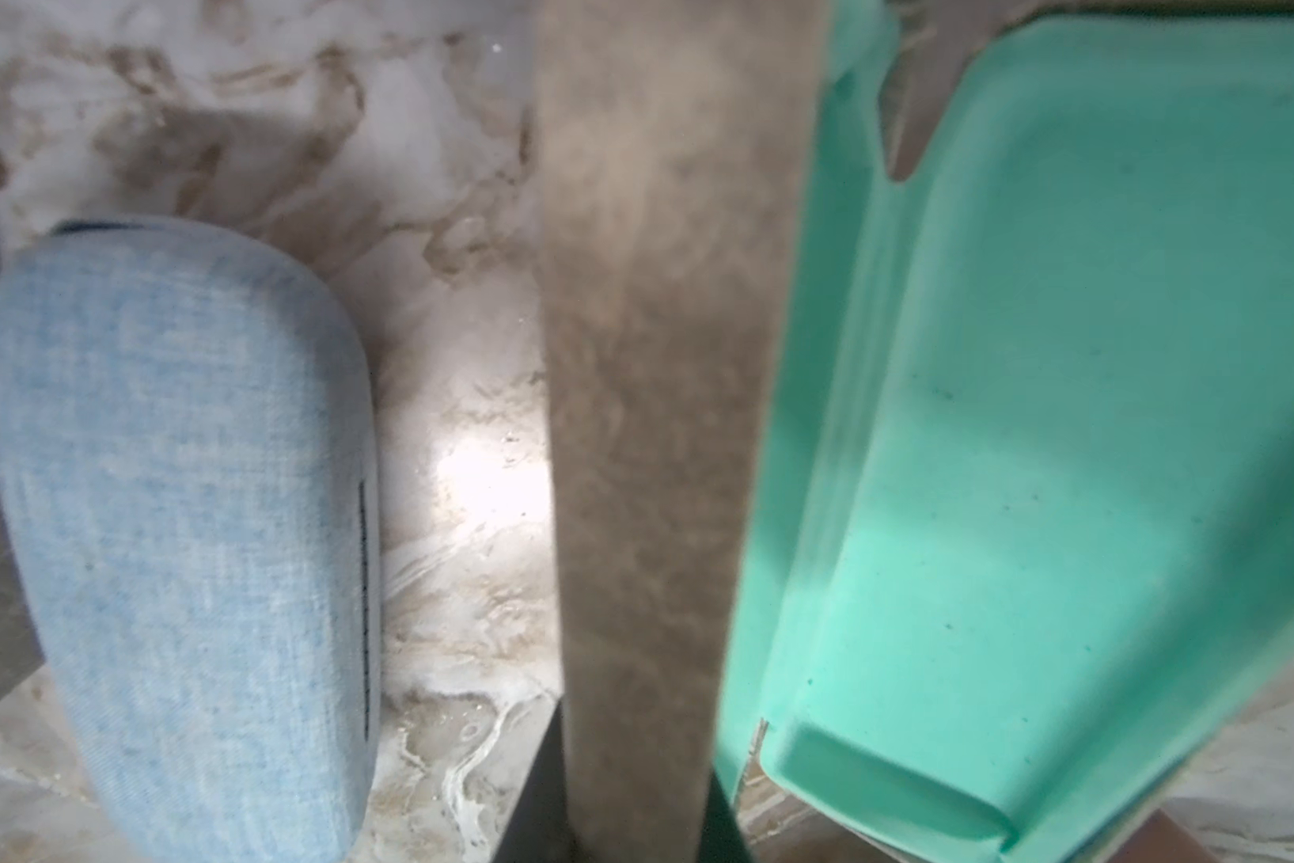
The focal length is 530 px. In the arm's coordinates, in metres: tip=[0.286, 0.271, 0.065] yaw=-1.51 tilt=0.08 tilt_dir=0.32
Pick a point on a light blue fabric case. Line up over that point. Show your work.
Light blue fabric case: at (176, 375)
Spot straight below the gripper: (629, 549)
Gap right in the image ~ -0.072 m
Gap up in the image ~ 0.056 m
Image right, in the arm's axes = (cos(yaw), sin(yaw)) = (cos(-1.51), sin(-1.51)) = (0.061, -0.998)
Image up, in the arm's axes = (-sin(yaw), cos(yaw)) = (0.998, 0.061)
Move = gap right * image right + gap up * image up = -0.072 * (0.061, -0.998) + 0.056 * (0.998, 0.061) = (0.051, 0.075) m
Goal = tip + move = (0.286, 0.271) + (0.051, 0.075) = (0.337, 0.346) m
Distance to move = sqrt(0.051**2 + 0.075**2) = 0.091 m
Lined up before moving (within 0.02 m)? 0.091 >= 0.02, so no
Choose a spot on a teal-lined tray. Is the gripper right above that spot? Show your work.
Teal-lined tray: at (1073, 507)
Spot straight below the gripper: (629, 549)
Gap right in the image ~ 0.093 m
Gap up in the image ~ 0.024 m
Image right, in the arm's axes = (cos(yaw), sin(yaw)) = (cos(-1.51), sin(-1.51)) = (0.061, -0.998)
Image up, in the arm's axes = (-sin(yaw), cos(yaw)) = (0.998, 0.061)
Move = gap right * image right + gap up * image up = 0.093 * (0.061, -0.998) + 0.024 * (0.998, 0.061) = (0.030, -0.091) m
Goal = tip + move = (0.286, 0.271) + (0.030, -0.091) = (0.316, 0.180) m
Distance to move = sqrt(0.030**2 + (-0.091)**2) = 0.096 m
Lined up (within 0.02 m)? 0.096 >= 0.02, so no
